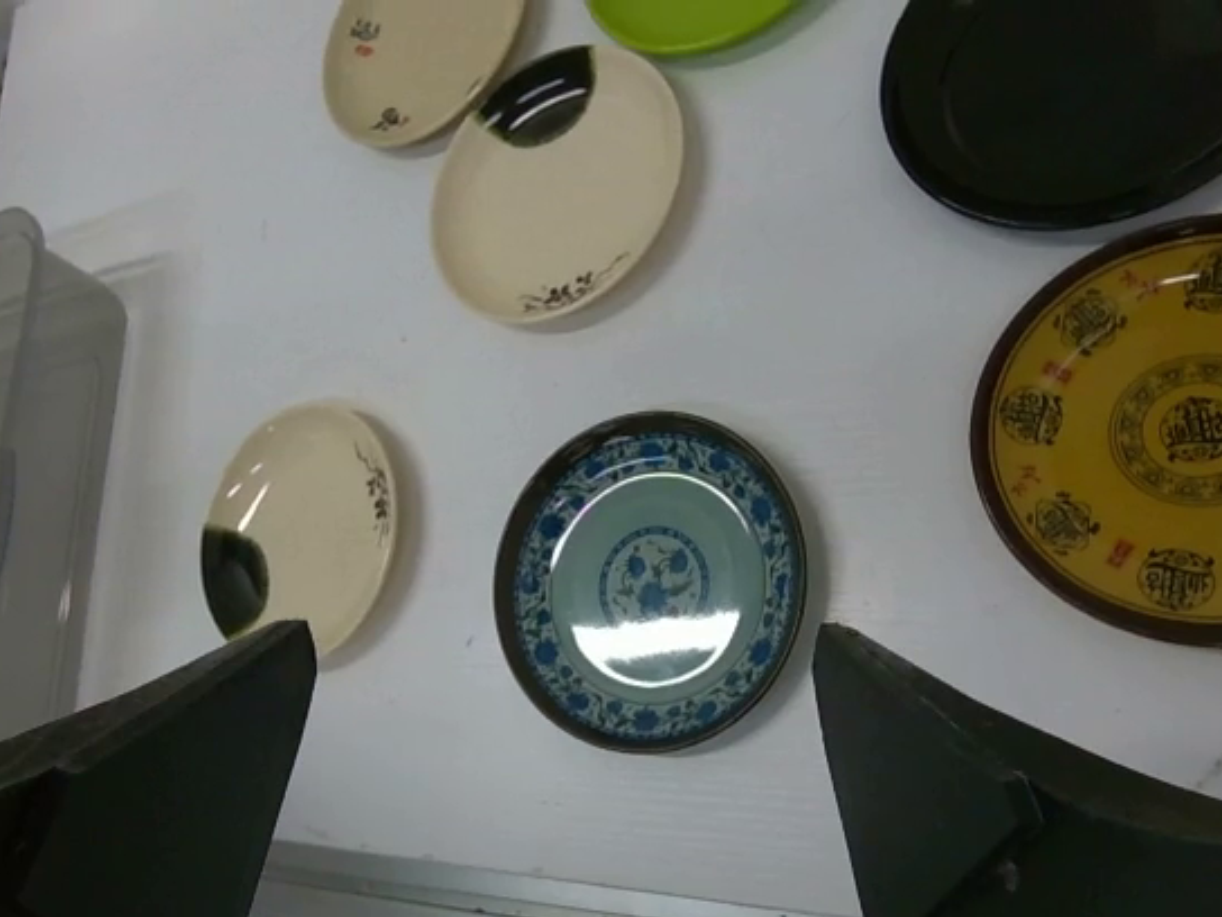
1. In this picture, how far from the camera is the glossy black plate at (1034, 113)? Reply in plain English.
The glossy black plate at (1034, 113) sits 34.8 centimeters from the camera.
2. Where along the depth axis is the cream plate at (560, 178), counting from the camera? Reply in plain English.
In this image, the depth of the cream plate at (560, 178) is roughly 46.7 centimeters.
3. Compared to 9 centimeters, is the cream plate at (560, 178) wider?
Yep
